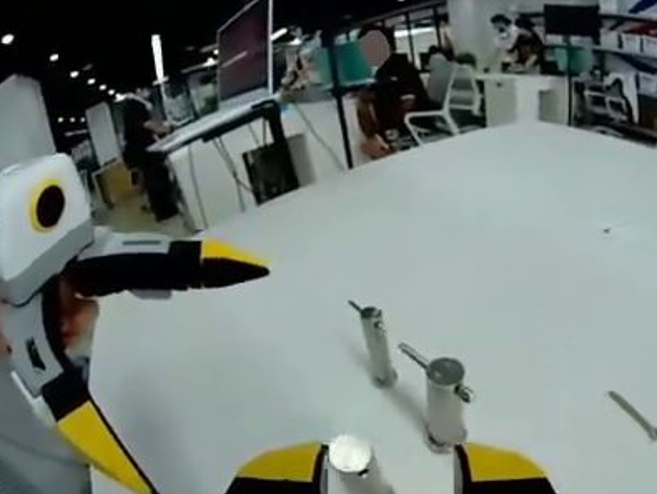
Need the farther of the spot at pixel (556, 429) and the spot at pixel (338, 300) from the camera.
That would be the spot at pixel (338, 300).
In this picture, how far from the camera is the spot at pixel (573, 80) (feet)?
Roughly 9.7 feet.
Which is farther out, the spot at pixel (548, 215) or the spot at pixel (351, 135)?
The farther one is the spot at pixel (351, 135).
